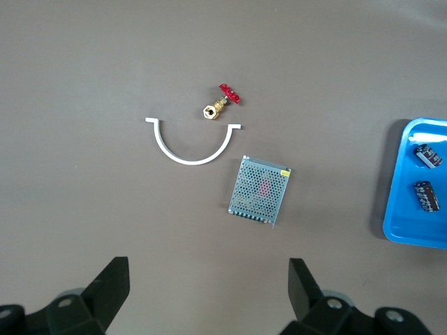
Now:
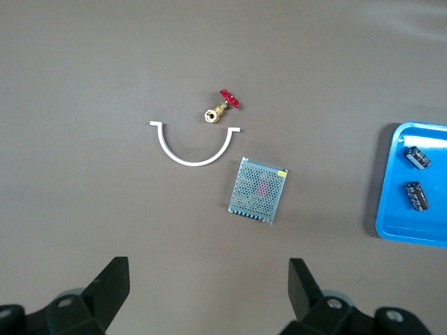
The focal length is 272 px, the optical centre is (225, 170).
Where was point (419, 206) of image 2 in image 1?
[429, 207]
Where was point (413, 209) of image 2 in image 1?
[423, 210]
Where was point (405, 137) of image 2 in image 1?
[415, 134]
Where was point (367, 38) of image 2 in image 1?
[376, 29]
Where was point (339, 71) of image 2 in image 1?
[346, 64]
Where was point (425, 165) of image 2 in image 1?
[436, 164]
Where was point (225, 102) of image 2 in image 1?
[225, 98]
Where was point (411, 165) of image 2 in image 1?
[421, 163]
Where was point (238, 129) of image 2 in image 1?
[239, 126]
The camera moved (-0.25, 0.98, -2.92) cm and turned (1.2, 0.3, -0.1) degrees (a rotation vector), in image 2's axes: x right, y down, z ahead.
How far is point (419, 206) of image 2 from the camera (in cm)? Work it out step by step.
Same point in image 1: (429, 207)
Lens distortion: small
Without the rotation = (429, 207) rotated by (-1.2, -0.3, 0.1) degrees = (427, 213)
Parallax in x = 427 - 419 = 8 px, too small to triangulate
Depth by eye ≈ 58.9 cm
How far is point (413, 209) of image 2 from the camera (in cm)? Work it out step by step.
Same point in image 1: (423, 210)
Lens distortion: small
Without the rotation = (423, 210) rotated by (-1.2, -0.3, 0.1) degrees = (421, 216)
Parallax in x = 421 - 413 = 8 px, too small to triangulate
Depth by eye ≈ 61.6 cm
